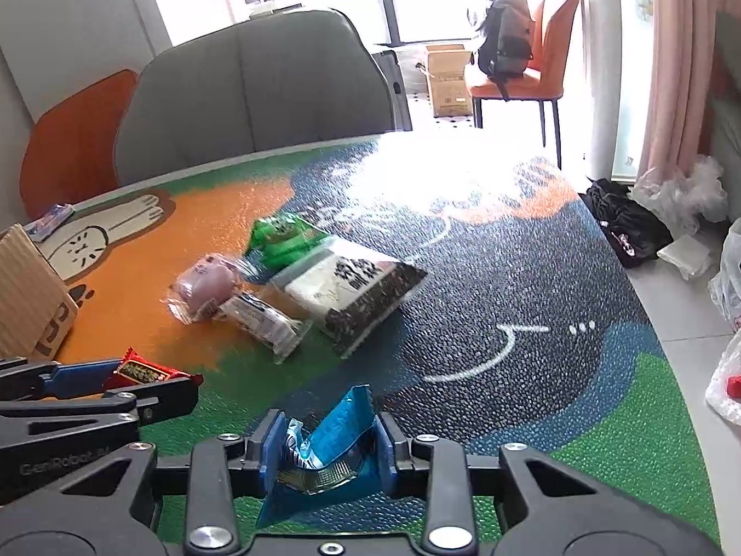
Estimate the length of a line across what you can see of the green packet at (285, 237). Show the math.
Actual size ≈ 4.0 cm
Opposite edges: (267, 267), (298, 217)
Apparent size = √((298 - 267)² + (267 - 217)²) = 59 px
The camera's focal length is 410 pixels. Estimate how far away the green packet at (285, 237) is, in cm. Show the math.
Depth = focal length × actual size / apparent size = 410 × 4.0 / 59 = 27.8 cm
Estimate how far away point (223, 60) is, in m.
0.55
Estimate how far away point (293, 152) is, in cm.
42.8
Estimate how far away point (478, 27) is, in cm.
128.6
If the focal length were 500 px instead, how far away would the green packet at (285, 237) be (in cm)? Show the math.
Depth = focal length × actual size / apparent size = 500 × 4.0 / 59 = 33.9 cm
